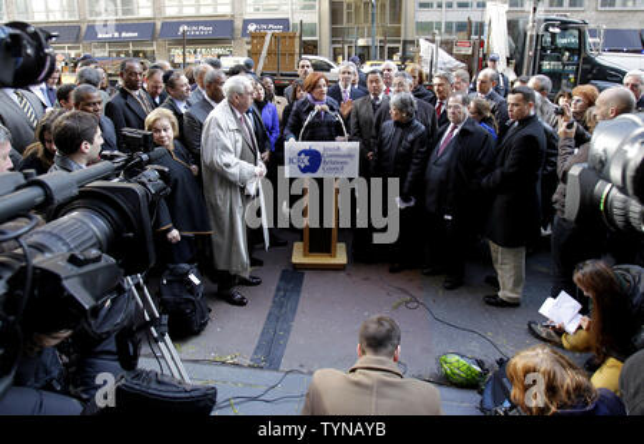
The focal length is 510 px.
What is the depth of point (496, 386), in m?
2.998
